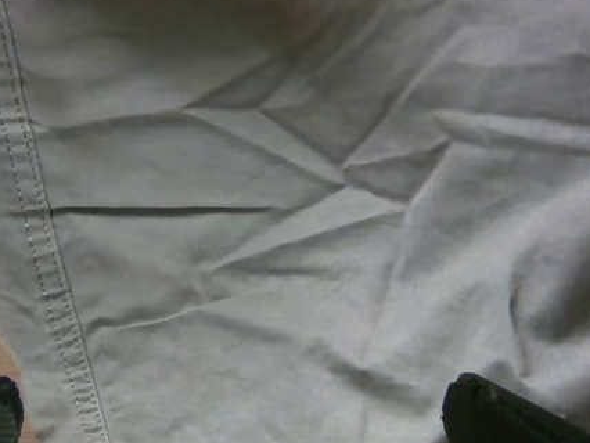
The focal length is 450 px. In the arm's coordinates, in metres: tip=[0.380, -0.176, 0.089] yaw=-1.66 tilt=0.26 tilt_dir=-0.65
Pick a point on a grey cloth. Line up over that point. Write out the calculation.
Grey cloth: at (316, 193)
Going straight down, the gripper lands at: (201, 267)
Error right in the image ≈ 0.048 m
Error up in the image ≈ 0.030 m
Image right, in the arm's axes = (cos(yaw), sin(yaw)) = (cos(-1.66), sin(-1.66)) = (-0.089, -0.996)
Image up, in the arm's axes = (-sin(yaw), cos(yaw)) = (0.996, -0.089)
Move = error right * image right + error up * image up = 0.048 * (-0.089, -0.996) + 0.030 * (0.996, -0.089) = (0.026, -0.050) m
Goal = tip + move = (0.380, -0.176) + (0.026, -0.050) = (0.406, -0.226) m
Length of the move = sqrt(0.026^2 + (-0.050)^2) = 0.056 m
Lined up before moving (within 0.02 m)? 0.056 >= 0.02, so no
